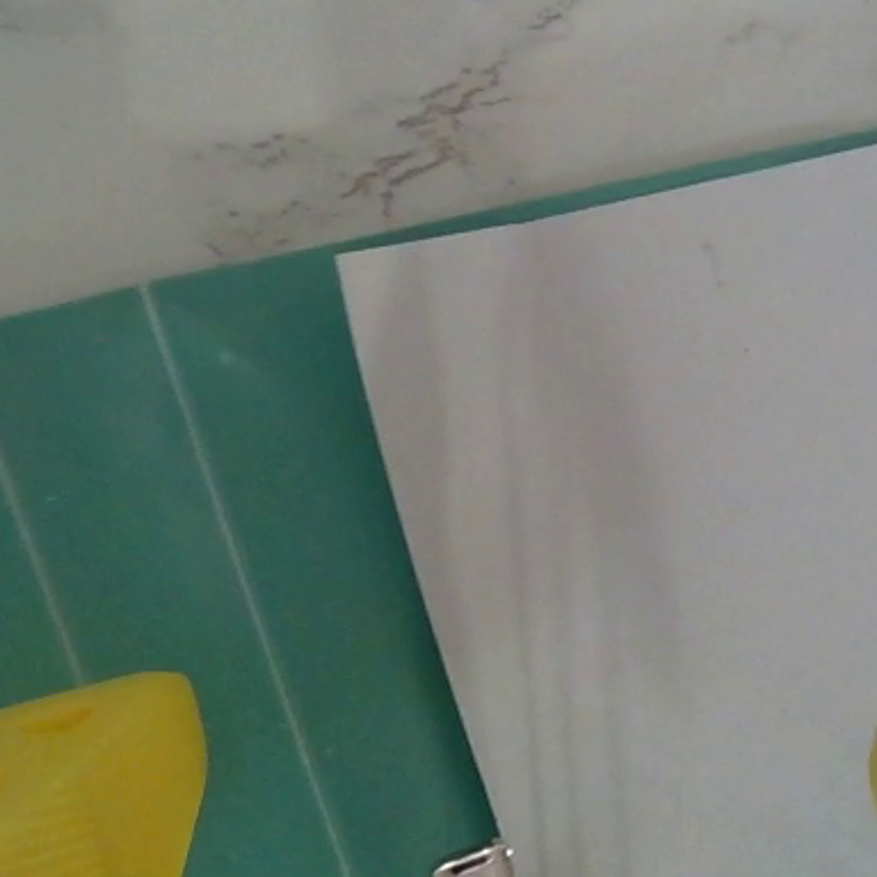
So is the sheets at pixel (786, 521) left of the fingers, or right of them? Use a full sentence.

Relative to the gripper, the sheets at pixel (786, 521) are on the right.

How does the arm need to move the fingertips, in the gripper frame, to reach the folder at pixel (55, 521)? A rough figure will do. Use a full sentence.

From the current fingertip position, the folder at pixel (55, 521) is reached by moving 54 millimeters left, 17 millimeters up and 13 millimeters forward.

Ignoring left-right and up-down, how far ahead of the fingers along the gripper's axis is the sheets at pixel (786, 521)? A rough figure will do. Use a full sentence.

The axial distance from the jaws to the sheets at pixel (786, 521) is 56 millimeters.

